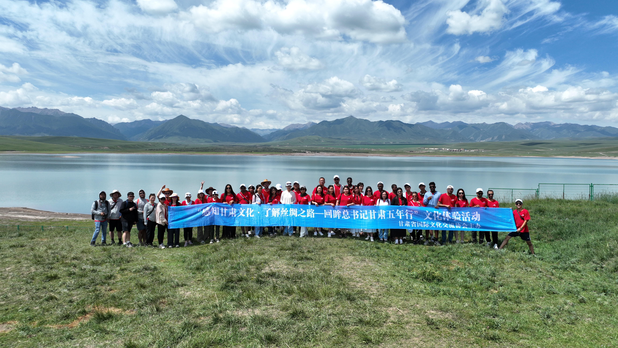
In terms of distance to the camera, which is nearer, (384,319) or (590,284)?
(384,319)

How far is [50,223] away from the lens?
22156mm

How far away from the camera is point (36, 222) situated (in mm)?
22750

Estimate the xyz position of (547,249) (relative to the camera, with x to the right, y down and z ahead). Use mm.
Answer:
(8267, 2594, 11195)

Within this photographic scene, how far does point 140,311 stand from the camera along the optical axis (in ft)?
20.6

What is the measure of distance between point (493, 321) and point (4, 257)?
1276 cm

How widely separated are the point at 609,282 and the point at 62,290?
1276 cm

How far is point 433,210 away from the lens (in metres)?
12.0

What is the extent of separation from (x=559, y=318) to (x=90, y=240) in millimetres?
14806

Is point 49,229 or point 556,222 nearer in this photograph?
point 556,222

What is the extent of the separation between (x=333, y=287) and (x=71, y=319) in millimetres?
5192

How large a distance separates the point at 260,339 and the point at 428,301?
361 cm

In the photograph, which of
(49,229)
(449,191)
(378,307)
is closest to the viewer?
(378,307)

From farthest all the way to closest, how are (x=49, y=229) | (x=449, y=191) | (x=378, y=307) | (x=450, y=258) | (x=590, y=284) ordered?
(x=49, y=229), (x=449, y=191), (x=450, y=258), (x=590, y=284), (x=378, y=307)

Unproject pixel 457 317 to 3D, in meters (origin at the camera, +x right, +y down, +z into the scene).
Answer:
(2.80, 2.71, 6.10)

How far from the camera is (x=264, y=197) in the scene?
12938mm

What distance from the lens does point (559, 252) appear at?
10453 millimetres

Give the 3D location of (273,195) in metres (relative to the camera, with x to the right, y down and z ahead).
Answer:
(-1.44, 0.86, 13.04)

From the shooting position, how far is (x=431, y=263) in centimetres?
930

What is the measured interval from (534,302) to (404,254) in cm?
379

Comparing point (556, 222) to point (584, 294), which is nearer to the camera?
point (584, 294)

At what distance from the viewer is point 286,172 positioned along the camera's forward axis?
215 ft

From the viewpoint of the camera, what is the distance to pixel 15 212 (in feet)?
90.1
